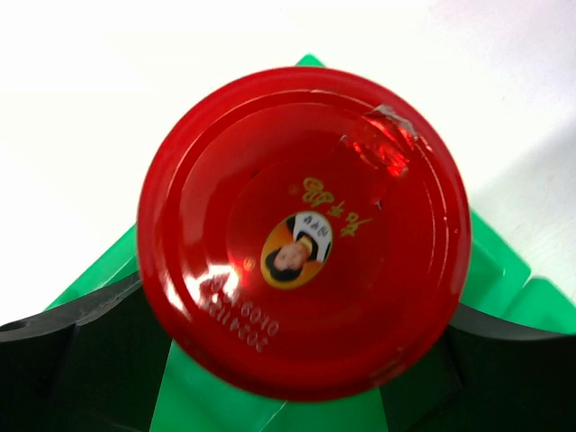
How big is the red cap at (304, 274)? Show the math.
True span ≈ 6.6 cm
Endpoints: (304, 67), (304, 400)
Apparent span = 400 - 67 = 333 px
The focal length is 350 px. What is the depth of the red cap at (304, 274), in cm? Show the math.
Depth = focal length · true span / apparent span = 350 · 6.6 / 333 = 6.9 cm
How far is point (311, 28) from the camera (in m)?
0.210
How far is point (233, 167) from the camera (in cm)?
7.1
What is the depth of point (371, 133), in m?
0.071
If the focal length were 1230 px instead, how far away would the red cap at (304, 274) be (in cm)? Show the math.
Depth = focal length · true span / apparent span = 1230 · 6.6 / 333 = 24.4 cm
